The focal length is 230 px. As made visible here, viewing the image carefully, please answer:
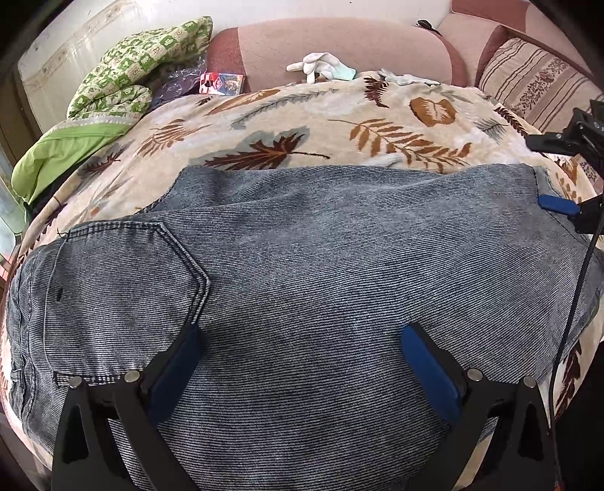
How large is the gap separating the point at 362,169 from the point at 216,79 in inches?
19.96

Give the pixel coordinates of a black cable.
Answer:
(578, 295)

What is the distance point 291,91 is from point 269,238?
16.05 inches

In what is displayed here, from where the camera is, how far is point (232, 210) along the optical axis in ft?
0.48

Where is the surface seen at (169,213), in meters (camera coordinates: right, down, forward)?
(-0.092, -0.032, 0.141)

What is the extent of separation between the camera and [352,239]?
13.2 cm

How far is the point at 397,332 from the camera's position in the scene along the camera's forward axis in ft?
0.32

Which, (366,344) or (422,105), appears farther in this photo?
(422,105)

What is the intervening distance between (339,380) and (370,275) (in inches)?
2.13

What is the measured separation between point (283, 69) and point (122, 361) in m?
0.61

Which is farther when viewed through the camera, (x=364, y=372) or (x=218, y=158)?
(x=218, y=158)

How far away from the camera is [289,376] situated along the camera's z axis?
9.2cm

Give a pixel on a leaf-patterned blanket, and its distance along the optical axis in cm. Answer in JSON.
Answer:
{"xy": [302, 121], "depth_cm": 26.9}

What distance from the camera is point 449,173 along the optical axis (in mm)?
178

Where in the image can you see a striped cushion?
[536, 79]

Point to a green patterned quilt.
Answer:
(125, 79)

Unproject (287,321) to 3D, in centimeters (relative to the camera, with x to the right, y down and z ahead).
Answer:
(-0.7, 2.9, 10.7)

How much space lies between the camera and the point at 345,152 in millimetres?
213

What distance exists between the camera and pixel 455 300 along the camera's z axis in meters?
0.10

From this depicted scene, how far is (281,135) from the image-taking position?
24.8cm

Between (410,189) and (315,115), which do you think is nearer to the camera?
(410,189)
